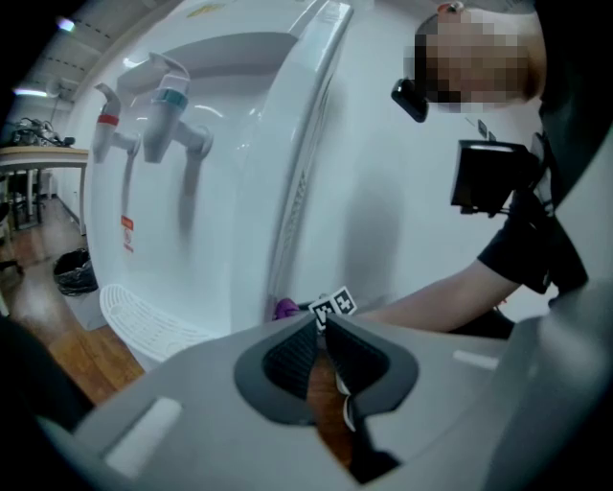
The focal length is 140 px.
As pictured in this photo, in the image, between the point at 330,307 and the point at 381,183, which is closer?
the point at 330,307

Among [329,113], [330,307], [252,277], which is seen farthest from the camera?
[329,113]

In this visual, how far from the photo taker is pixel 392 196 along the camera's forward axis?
0.440m

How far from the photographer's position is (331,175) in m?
0.423

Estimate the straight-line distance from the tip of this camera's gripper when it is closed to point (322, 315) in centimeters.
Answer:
21.7

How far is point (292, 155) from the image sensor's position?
7.3 centimetres

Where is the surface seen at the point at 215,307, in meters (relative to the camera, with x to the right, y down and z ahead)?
(-0.097, 0.064, 0.119)

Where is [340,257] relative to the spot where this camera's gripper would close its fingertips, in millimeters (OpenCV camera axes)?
(84, -2, 369)

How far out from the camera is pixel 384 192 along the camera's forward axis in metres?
0.437

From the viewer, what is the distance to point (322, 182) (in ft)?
1.399

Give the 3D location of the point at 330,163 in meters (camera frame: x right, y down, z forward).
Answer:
(0.055, -0.246, 0.415)

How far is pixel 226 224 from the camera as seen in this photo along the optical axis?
4.02 inches

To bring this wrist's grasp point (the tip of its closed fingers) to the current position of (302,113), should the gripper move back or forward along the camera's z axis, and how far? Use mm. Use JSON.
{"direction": "back", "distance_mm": 44}

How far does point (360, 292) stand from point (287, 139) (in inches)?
21.32

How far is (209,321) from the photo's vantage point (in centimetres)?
12.2

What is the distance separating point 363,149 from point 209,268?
0.512m

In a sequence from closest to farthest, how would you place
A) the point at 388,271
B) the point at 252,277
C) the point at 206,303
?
the point at 252,277 → the point at 206,303 → the point at 388,271

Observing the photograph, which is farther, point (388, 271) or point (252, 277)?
point (388, 271)

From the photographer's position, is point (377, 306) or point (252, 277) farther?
point (377, 306)

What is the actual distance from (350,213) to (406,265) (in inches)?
12.08

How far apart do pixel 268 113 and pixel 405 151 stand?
558 mm

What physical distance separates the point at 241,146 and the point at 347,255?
439 millimetres

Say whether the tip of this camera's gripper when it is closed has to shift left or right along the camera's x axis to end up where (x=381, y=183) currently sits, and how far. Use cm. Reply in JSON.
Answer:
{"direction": "right", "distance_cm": 21.8}

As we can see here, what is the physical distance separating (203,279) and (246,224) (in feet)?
0.275

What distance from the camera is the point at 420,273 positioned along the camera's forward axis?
20.04 inches

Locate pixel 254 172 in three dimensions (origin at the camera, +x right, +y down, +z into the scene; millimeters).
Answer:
(-33, -39, 73)

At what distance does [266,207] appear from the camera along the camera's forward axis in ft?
0.255
